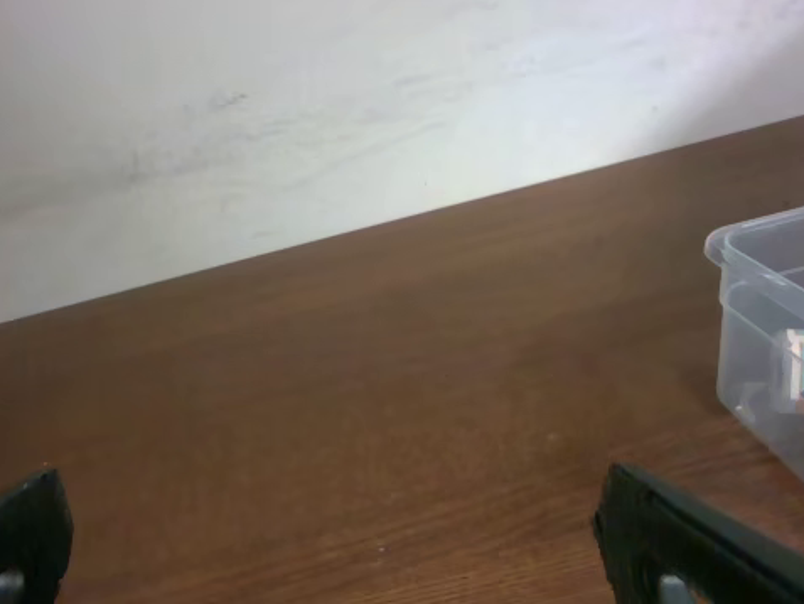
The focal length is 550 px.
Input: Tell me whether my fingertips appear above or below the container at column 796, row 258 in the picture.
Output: The fingertips appear below the container at column 796, row 258 in the picture.
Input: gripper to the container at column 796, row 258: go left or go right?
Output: Right, no doubt.
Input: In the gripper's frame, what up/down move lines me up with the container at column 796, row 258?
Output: Go 3.0 centimeters down.
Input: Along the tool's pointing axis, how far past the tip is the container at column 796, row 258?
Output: Around 18.9 centimeters to go.
